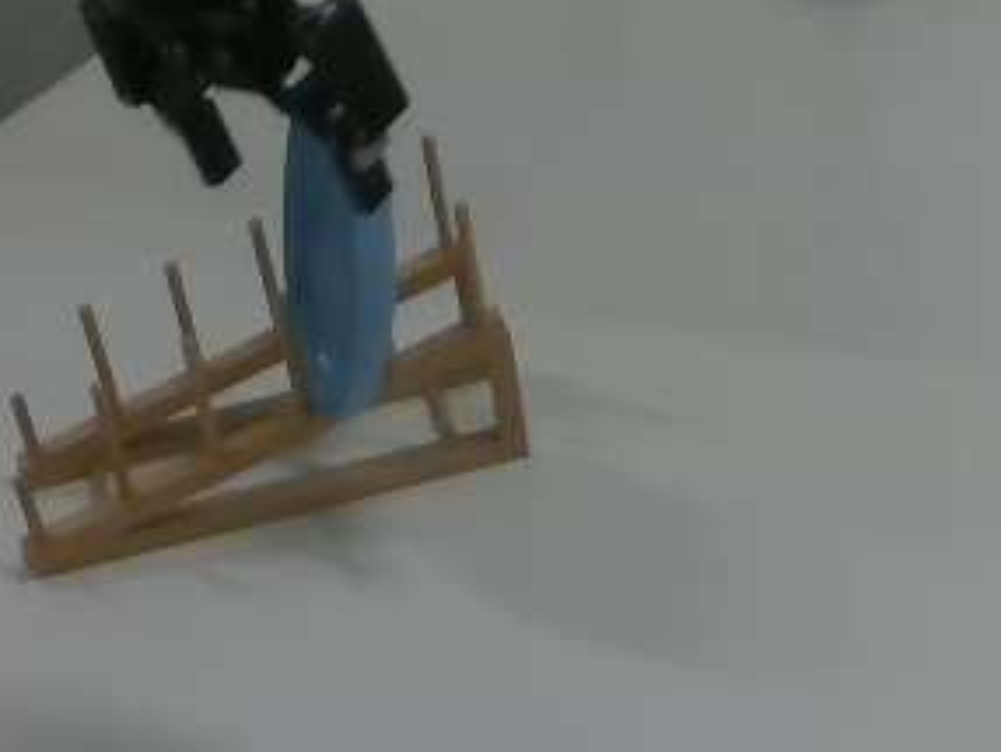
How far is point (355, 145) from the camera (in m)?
0.900
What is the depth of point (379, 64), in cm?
87.8
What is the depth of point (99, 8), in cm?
92.2
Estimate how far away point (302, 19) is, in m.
0.862
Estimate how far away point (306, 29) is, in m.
0.853
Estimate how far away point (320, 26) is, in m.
0.854
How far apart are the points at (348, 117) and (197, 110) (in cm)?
11.2
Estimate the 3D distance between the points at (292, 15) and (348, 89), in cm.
3.8
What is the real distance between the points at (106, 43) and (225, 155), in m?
0.077
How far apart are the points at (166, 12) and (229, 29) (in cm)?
3.5
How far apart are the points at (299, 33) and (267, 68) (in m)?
0.036
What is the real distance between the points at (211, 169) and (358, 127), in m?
0.120
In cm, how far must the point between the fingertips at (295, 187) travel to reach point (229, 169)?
4.3
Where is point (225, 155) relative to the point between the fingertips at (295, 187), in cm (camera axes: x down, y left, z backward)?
-1.7, 3.5, -2.1
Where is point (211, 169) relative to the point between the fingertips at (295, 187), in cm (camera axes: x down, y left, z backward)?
-1.0, 4.0, -1.5
